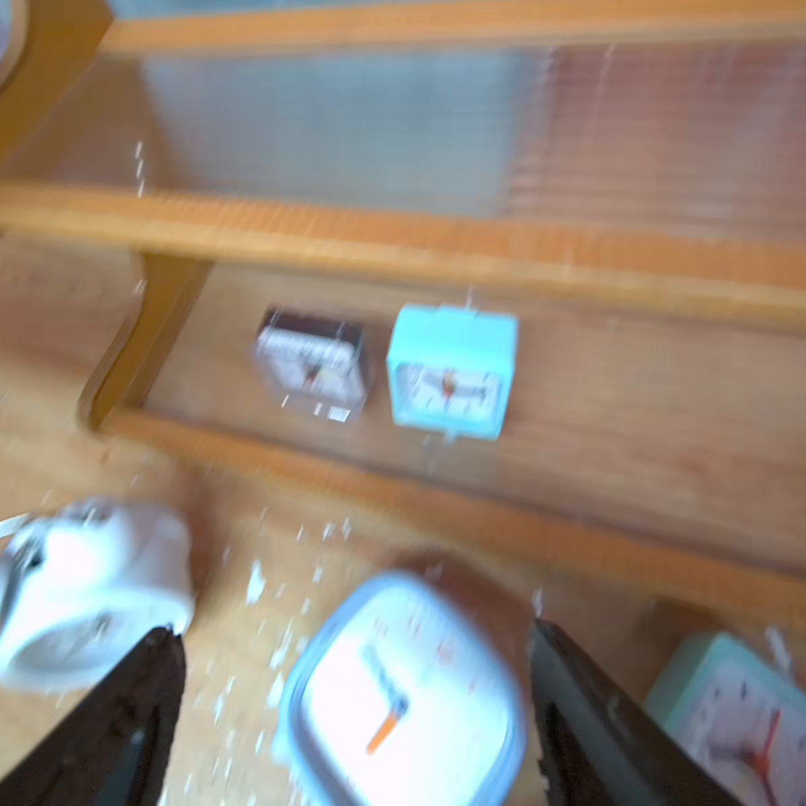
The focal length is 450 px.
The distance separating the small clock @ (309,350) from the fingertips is 17 centimeters.
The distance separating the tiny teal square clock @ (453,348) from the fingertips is 15 centimeters.
